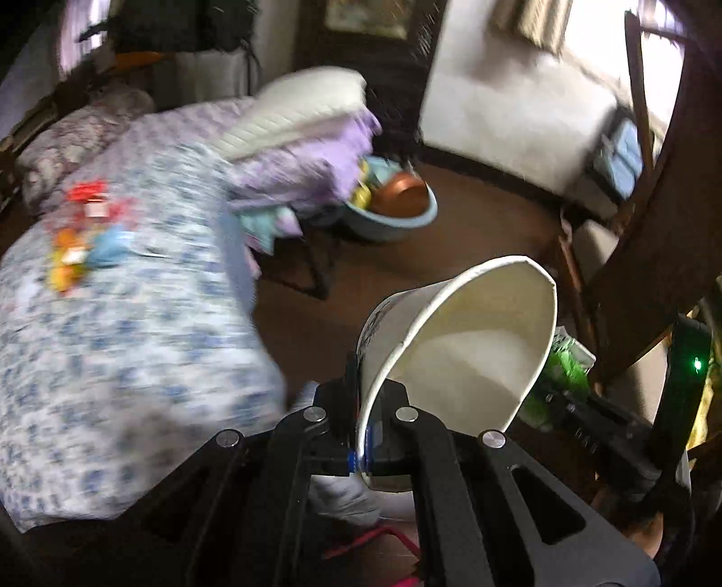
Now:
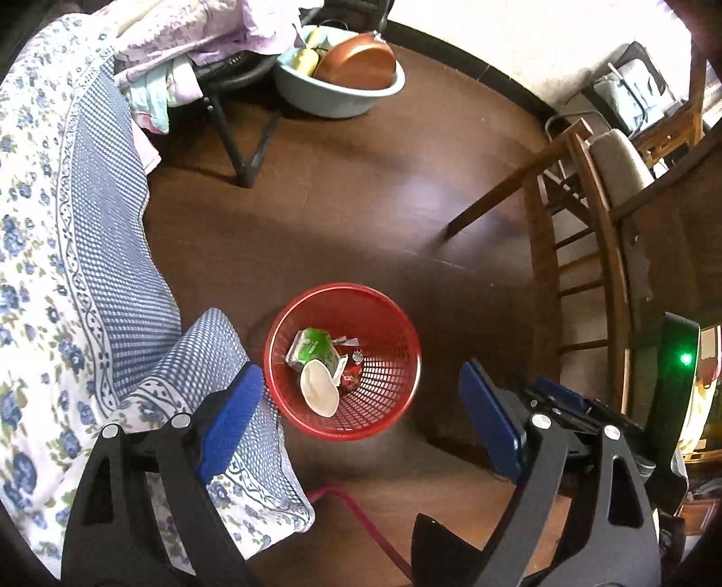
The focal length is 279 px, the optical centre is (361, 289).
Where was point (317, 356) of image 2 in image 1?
hidden
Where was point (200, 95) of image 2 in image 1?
[300, 233]
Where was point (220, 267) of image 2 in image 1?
[303, 357]
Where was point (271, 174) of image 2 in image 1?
[340, 289]
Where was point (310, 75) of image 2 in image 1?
[366, 208]
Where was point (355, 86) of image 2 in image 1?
[400, 216]
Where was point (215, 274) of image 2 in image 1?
[299, 362]
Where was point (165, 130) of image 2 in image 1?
[269, 252]
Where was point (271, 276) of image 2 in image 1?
[343, 365]
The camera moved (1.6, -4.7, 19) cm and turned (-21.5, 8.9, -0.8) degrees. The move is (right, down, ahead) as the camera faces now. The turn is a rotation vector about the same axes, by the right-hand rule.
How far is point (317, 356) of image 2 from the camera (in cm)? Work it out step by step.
Match in image 1: hidden, so can't triangulate
Depth ~ 41.0 cm
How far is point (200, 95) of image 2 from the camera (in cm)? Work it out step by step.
Match in image 1: (300, 233)
Lens distortion: too large to triangulate
Depth ~ 27.3 cm
